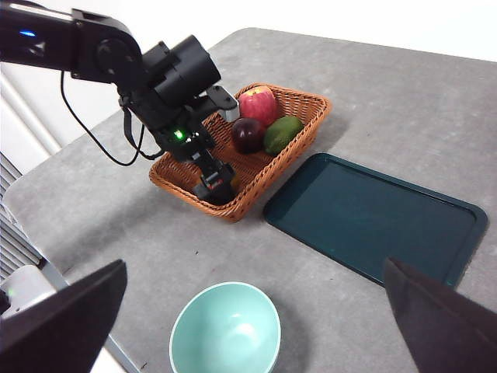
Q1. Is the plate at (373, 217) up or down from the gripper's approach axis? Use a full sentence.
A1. In the gripper's own frame, the vertical direction toward the plate at (373, 217) is down.

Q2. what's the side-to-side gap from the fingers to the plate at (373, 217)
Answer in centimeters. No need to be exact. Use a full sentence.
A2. Taken left-right from the claw, the plate at (373, 217) is located 16 centimeters to the right.

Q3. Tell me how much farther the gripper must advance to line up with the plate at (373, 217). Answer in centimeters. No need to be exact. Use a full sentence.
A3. Only counting the approach direction, the plate at (373, 217) is forward of the fingertip plane by 33 centimeters.

